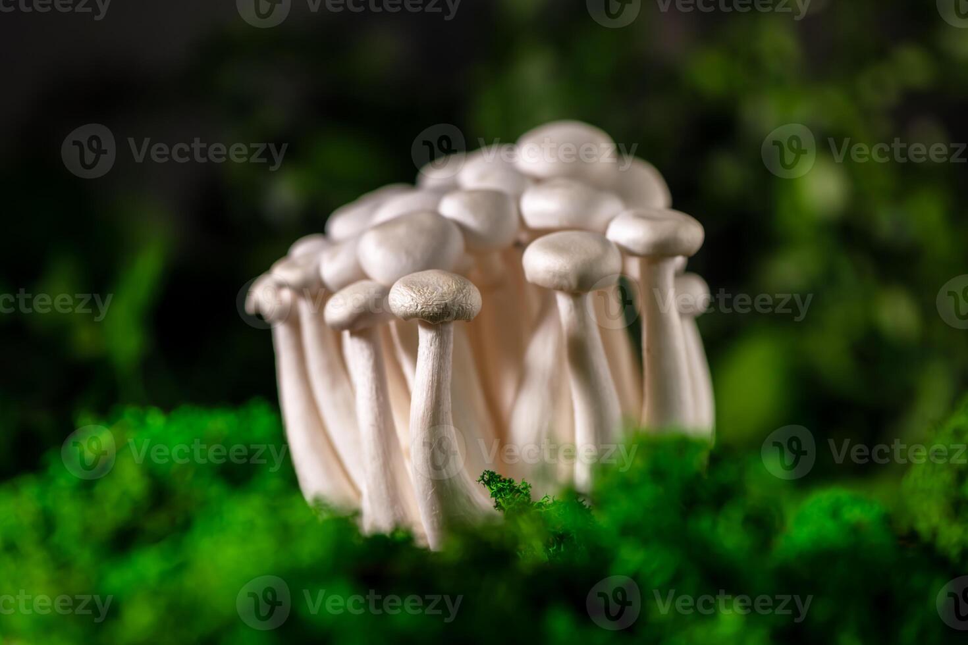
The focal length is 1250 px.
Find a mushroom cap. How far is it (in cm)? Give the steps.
Position in the image: (409, 247)
Endpoints: (357, 258), (461, 235)
Size in the image = √((461 - 357)² + (258 - 235)²) = 107 px
True size ≈ 2.3 cm
Depth = focal length × true size / size in the image = 1250 × 2.3 / 107 = 26.9 cm
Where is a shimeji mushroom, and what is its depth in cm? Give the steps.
Position in the image: (434, 401)
Endpoints: (432, 270), (440, 546)
Size in the image = √((440 - 432)² + (546 - 270)²) = 276 px
True size ≈ 5.9 cm
Depth = focal length × true size / size in the image = 1250 × 5.9 / 276 = 26.7 cm
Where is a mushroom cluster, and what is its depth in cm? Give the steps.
Position in the image: (486, 330)
Endpoints: (284, 422), (699, 229)
Size in the image = √((699 - 284)² + (422 - 229)²) = 458 px
True size ≈ 10.7 cm
Depth = focal length × true size / size in the image = 1250 × 10.7 / 458 = 29.2 cm
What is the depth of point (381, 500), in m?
0.284
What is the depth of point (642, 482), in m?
0.221
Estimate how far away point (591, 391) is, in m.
0.281
